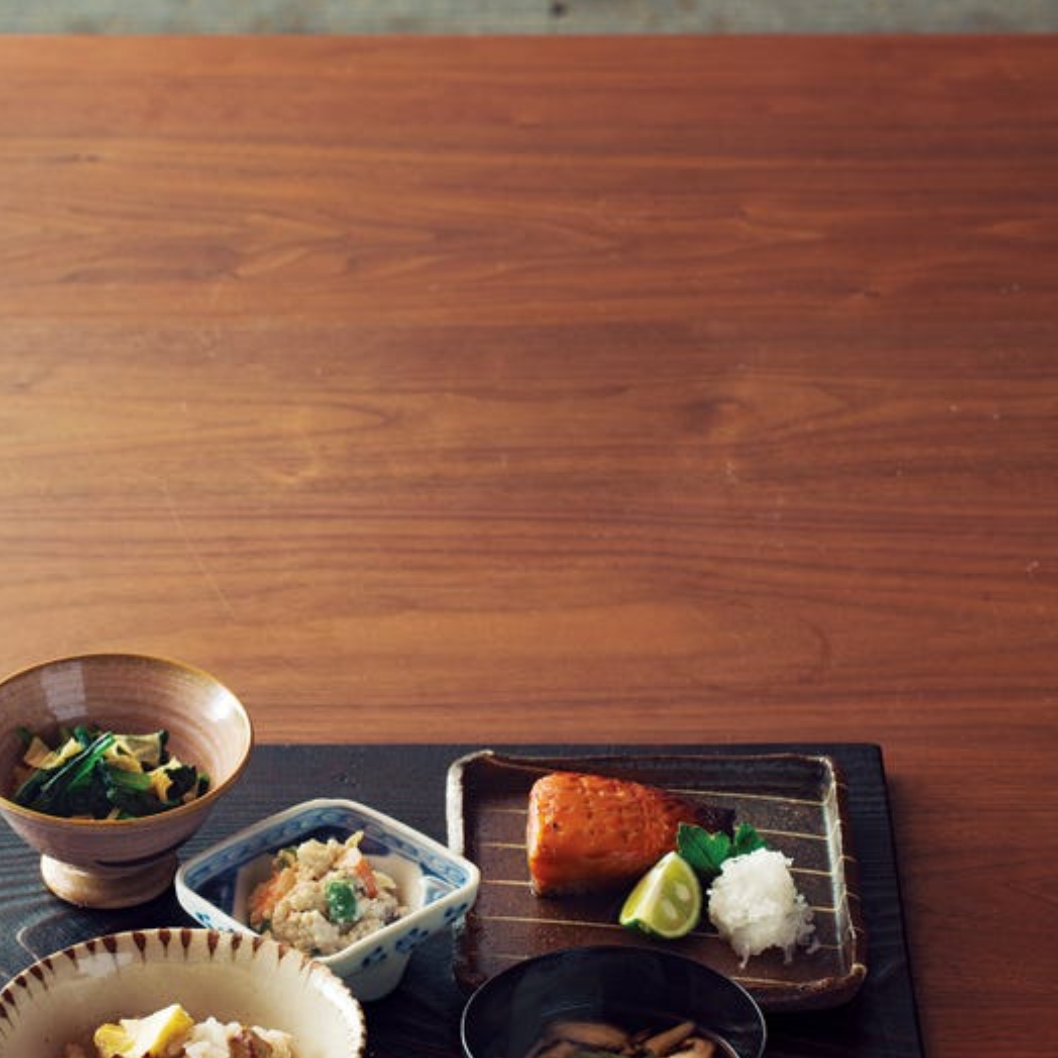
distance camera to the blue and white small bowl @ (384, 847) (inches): 47.8
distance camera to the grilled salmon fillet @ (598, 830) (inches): 48.3
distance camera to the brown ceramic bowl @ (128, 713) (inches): 49.2
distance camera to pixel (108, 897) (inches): 48.1
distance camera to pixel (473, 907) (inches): 48.3
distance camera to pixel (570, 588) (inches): 55.0
